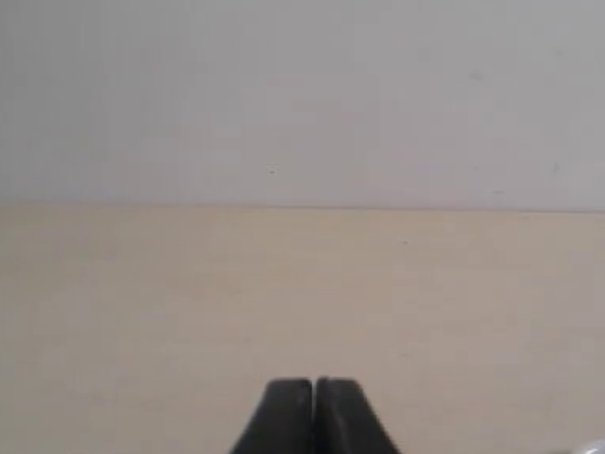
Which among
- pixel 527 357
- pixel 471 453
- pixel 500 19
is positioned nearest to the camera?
pixel 471 453

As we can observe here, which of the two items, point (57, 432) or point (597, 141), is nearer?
point (57, 432)

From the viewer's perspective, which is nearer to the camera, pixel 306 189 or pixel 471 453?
pixel 471 453

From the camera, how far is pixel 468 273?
1.900 ft

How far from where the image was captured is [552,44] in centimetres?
59.9

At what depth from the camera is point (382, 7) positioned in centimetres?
58.4

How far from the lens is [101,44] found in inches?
23.72

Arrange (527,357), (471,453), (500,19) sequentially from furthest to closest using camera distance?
(500,19) > (527,357) > (471,453)

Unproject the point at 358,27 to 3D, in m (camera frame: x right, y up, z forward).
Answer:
(0.043, 0.152, 0.592)

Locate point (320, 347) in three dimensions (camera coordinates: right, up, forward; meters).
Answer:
(0.012, -0.077, 0.495)

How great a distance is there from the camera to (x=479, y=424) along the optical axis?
16.86 inches

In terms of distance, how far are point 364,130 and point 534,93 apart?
0.138 meters

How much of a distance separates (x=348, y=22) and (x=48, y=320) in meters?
0.307

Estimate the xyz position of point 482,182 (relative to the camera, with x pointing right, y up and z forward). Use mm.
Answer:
(154, 38, 660)

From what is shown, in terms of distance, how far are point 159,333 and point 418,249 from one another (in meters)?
0.218

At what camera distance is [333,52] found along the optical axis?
603 mm

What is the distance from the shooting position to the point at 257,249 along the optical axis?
61.4 centimetres

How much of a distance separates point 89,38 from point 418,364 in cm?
35.1

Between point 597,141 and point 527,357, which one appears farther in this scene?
point 597,141

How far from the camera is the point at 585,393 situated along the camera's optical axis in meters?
0.452

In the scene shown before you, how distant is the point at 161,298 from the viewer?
21.61 inches

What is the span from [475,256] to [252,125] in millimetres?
208

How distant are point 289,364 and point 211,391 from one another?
2.03 inches
